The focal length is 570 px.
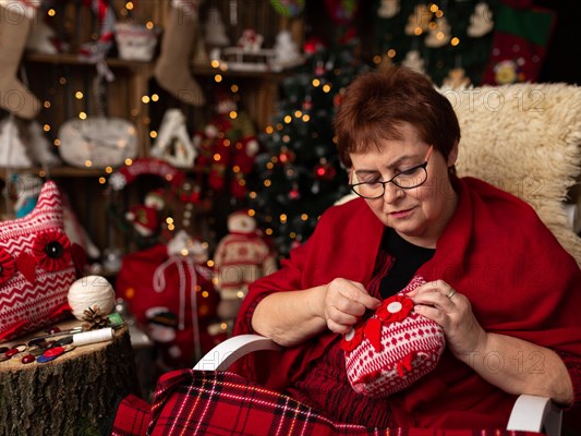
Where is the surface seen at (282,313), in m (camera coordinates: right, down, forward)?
(-0.02, 0.24, 1.43)

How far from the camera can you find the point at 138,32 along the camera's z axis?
3019mm

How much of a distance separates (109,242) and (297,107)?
1.40 m

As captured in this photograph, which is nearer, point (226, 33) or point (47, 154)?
point (47, 154)

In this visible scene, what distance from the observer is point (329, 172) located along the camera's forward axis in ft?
9.72

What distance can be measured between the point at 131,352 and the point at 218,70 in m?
2.02

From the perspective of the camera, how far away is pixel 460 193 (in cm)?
142

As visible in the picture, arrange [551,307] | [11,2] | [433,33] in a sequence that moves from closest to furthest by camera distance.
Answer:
[551,307] < [11,2] < [433,33]

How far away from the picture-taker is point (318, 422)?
1.16 metres

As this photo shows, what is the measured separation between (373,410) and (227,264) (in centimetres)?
179

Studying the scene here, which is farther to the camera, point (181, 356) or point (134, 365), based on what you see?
point (181, 356)

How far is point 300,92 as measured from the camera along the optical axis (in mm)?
3007

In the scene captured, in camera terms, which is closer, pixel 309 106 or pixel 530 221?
pixel 530 221

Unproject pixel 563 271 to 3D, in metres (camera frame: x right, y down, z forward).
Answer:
(0.60, 0.12, 1.28)

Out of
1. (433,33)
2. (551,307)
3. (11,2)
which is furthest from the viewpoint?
(433,33)

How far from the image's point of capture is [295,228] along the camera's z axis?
303 centimetres

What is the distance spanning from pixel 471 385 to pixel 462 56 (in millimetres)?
2406

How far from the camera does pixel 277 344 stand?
150 centimetres

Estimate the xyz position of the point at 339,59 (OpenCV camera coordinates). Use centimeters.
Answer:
(26, -83, 299)

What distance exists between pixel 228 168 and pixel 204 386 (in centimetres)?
242

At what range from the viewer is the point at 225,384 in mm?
1252

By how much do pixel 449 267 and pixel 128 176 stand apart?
220 cm

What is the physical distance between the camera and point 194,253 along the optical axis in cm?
302
